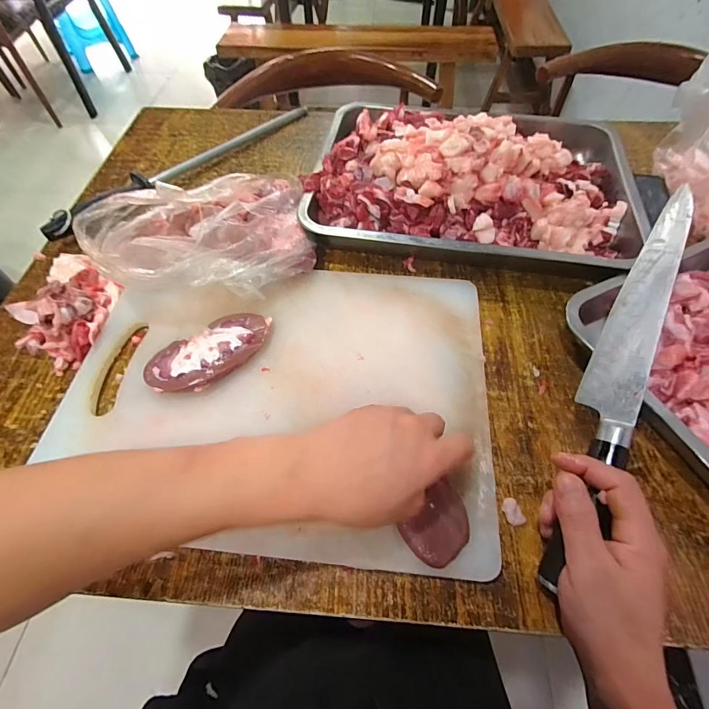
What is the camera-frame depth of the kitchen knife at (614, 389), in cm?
28.9
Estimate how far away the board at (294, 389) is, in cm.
35.4
